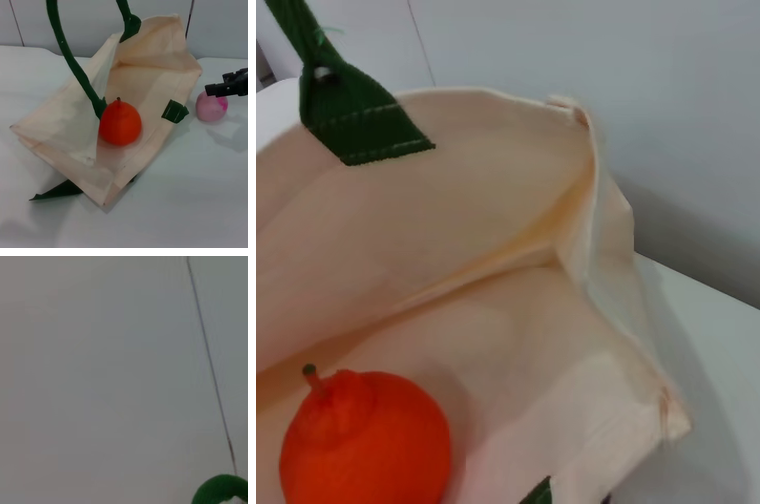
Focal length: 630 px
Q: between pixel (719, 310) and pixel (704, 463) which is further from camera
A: pixel (719, 310)
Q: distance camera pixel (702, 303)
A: 0.390 m
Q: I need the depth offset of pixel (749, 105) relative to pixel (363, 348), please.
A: -0.065 m
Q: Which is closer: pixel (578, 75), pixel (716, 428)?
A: pixel (716, 428)
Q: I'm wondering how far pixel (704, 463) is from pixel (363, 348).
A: 0.215 m
